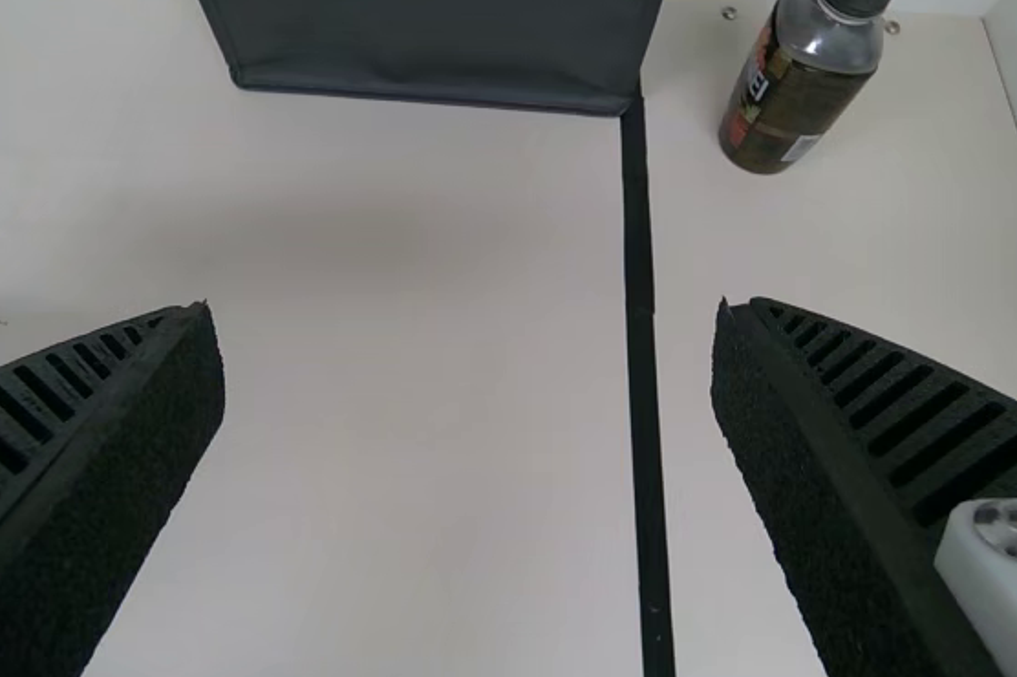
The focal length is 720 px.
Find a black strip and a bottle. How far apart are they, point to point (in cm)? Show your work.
Black strip: at (633, 134), depth ≈ 53.7 cm
Bottle: at (820, 42), depth ≈ 42.3 cm
Difference across the image ≈ 9.8 cm
Depth difference = 53.7 − 42.3 = 11.4 cm
Total distance = √(difference across the image² + depth difference²) = √(9.8² + 11.4²) = 15.0 cm
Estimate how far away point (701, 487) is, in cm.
42.7
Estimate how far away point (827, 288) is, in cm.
49.1
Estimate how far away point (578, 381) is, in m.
0.451
